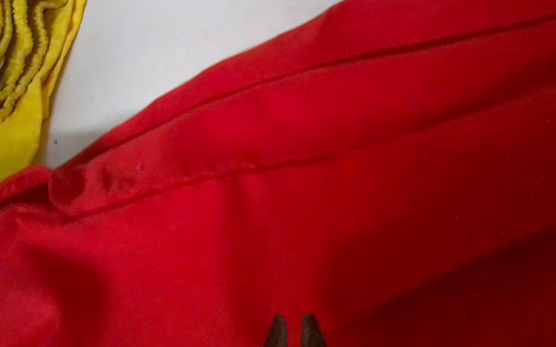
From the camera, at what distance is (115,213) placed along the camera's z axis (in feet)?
0.467

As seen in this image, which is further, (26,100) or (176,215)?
(26,100)

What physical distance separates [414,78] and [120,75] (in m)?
0.216

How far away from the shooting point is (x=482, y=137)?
0.104 meters

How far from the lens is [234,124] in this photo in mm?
139

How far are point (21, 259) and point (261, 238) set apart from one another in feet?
0.391

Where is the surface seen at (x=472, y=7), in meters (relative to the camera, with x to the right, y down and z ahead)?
(0.083, -0.066, 0.112)

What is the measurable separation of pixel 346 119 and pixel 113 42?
216mm

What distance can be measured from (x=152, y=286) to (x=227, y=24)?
15.5cm

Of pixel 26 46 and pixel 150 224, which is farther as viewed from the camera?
pixel 26 46

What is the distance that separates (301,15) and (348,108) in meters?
0.075

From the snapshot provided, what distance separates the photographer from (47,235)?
14.6cm

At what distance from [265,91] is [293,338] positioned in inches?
4.16

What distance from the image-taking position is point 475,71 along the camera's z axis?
4.32 inches

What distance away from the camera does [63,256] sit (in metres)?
0.144

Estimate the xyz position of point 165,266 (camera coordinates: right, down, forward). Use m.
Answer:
(-0.053, 0.042, 0.137)

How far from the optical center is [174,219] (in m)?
0.139

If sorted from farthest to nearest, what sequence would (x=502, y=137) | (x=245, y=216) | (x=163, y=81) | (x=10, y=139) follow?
(x=10, y=139) > (x=163, y=81) > (x=245, y=216) > (x=502, y=137)

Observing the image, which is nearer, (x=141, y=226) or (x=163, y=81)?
(x=141, y=226)

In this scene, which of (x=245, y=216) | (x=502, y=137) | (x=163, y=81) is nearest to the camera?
(x=502, y=137)

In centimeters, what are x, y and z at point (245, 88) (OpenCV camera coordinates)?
(-1.7, -4.3, 15.2)

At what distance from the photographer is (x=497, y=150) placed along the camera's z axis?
10.1 centimetres

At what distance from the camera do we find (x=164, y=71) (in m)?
0.206
